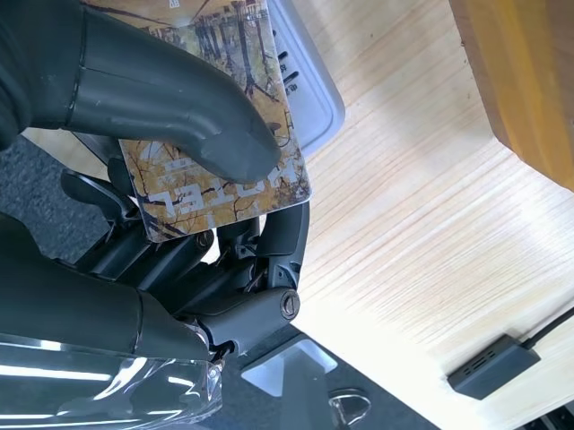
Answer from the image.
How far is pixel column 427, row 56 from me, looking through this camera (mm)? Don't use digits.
one hundred seventy-eight millimetres
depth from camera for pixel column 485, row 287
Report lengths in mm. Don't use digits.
two hundred ninety-two millimetres
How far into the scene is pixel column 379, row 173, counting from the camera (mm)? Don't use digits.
two hundred ten millimetres
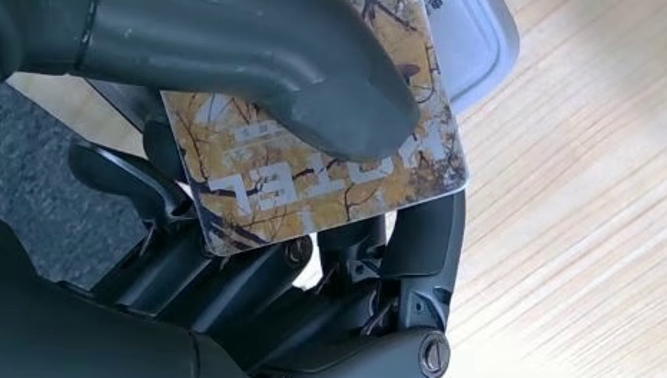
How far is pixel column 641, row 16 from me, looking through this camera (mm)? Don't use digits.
one hundred seventy-eight millimetres
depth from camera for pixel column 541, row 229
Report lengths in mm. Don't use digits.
two hundred eighteen millimetres
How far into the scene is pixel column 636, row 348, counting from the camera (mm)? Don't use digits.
two hundred sixty-two millimetres
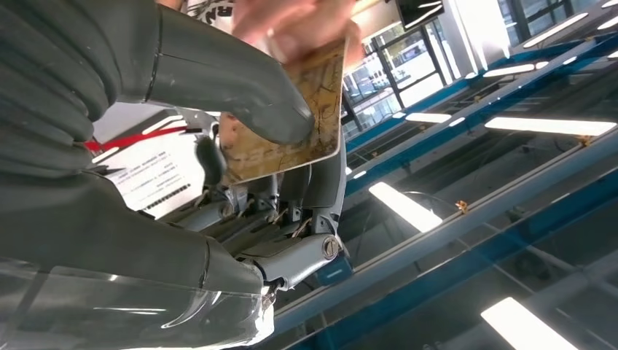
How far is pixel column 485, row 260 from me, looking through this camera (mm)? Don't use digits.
two thousand one hundred fifty millimetres
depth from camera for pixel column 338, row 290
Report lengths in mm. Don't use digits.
two thousand three hundred ninety-seven millimetres
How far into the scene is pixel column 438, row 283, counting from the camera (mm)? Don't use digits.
two thousand two hundred ten millimetres
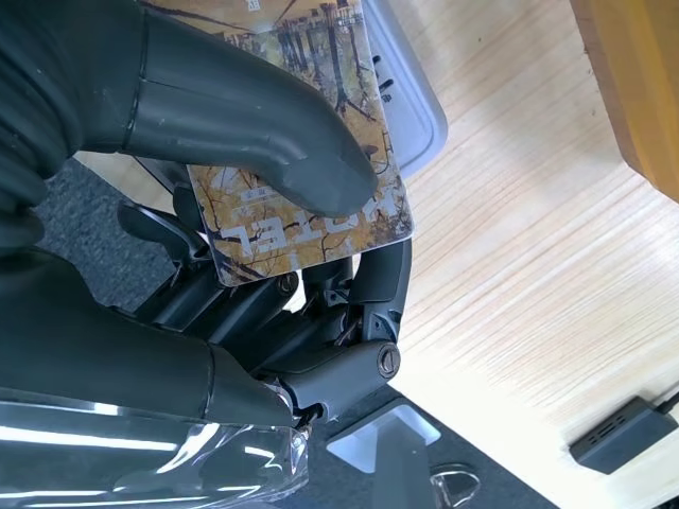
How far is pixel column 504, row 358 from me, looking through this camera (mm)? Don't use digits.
two hundred sixty-nine millimetres
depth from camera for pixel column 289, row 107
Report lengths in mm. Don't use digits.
ninety-two millimetres
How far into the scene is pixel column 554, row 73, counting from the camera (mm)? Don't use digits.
one hundred seventy-six millimetres
